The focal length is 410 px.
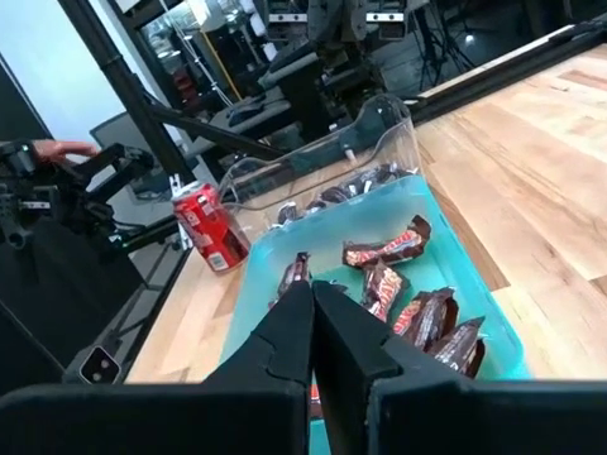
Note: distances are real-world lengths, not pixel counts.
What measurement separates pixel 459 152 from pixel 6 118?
253.1cm

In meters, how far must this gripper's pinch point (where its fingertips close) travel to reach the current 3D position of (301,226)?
0.343

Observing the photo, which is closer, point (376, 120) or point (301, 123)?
point (376, 120)

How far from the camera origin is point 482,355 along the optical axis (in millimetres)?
268

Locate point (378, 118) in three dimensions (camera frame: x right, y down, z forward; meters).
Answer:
(0.125, -0.183, 0.696)

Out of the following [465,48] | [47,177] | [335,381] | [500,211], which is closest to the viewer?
[335,381]

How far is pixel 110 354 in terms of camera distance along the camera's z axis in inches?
18.22

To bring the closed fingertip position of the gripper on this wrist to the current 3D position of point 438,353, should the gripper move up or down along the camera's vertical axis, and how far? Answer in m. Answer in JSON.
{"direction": "down", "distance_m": 0.060}

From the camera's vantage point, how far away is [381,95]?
684 mm

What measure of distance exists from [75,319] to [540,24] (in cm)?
374.0

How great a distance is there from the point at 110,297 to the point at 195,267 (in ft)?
8.098

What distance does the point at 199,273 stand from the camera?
0.609 meters

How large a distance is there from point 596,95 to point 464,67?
3228mm

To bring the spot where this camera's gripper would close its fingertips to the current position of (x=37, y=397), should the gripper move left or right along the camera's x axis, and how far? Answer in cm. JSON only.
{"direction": "left", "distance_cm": 2.6}

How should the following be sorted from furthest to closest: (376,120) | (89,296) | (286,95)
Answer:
(89,296)
(286,95)
(376,120)

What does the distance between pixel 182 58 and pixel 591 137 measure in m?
3.675

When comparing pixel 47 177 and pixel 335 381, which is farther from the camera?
pixel 47 177

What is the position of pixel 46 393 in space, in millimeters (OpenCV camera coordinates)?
(-22, 14, 33)

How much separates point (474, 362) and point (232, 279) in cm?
34.5

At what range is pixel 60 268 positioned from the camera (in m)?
2.446

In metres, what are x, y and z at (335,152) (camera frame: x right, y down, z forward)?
(0.056, -0.135, 0.740)

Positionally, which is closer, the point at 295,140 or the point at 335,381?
the point at 335,381

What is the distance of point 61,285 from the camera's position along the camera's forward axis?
2426mm

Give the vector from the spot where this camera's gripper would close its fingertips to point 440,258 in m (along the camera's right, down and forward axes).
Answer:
(0.124, 0.010, 0.281)

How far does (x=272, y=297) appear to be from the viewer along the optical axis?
1.470ft

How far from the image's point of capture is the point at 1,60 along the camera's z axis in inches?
86.76

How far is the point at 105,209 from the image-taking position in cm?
87.4
